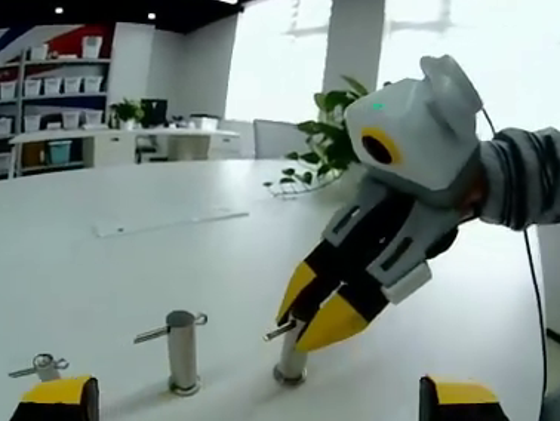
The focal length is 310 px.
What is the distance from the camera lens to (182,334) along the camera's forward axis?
178 millimetres

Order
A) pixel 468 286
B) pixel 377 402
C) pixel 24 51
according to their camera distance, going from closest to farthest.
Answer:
pixel 377 402
pixel 468 286
pixel 24 51

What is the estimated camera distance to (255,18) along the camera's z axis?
12.644ft

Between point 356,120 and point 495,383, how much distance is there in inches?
11.37

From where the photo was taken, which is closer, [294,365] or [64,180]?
[294,365]

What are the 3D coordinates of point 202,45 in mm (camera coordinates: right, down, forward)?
(-1260, -2887, 4767)

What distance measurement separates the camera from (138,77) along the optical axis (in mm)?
4596

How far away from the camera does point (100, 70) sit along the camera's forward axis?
4053 mm

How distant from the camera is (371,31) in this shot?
253.2cm

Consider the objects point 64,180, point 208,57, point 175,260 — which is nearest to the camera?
point 175,260

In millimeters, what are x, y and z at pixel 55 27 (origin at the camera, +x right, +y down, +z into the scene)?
(-3508, -3162, 3492)

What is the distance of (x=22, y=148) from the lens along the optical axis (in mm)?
3332

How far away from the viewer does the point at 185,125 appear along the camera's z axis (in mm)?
3507

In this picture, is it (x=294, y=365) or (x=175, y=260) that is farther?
(x=175, y=260)

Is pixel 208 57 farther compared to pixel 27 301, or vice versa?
pixel 208 57

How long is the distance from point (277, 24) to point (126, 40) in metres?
2.673

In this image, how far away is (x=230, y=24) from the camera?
4214mm

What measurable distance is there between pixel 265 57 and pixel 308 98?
100.8 cm

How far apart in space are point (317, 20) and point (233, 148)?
182.0 centimetres

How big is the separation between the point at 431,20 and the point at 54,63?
191.69 inches

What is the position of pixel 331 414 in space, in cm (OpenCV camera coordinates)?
(4.1, 14.8, 19.4)

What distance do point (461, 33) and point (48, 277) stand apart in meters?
2.987

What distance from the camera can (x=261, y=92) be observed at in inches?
152.59
